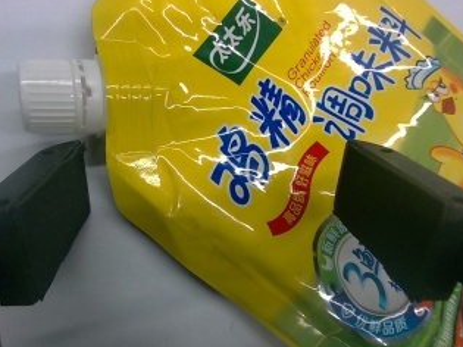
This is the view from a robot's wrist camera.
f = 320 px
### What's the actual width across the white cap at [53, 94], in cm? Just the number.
2.1

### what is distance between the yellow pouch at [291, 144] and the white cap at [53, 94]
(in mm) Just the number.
75

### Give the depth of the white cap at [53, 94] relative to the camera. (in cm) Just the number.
8.6

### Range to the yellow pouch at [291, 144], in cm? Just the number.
10.8

